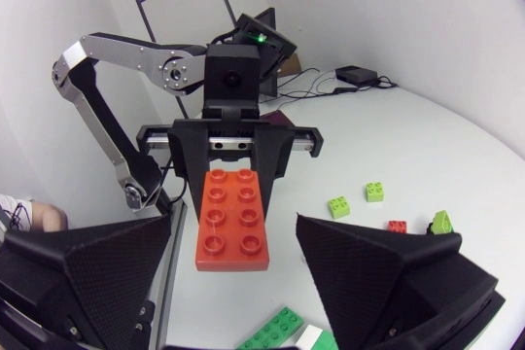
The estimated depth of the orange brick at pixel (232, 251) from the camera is 9.5 cm.
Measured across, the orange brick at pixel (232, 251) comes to 3.2 cm.
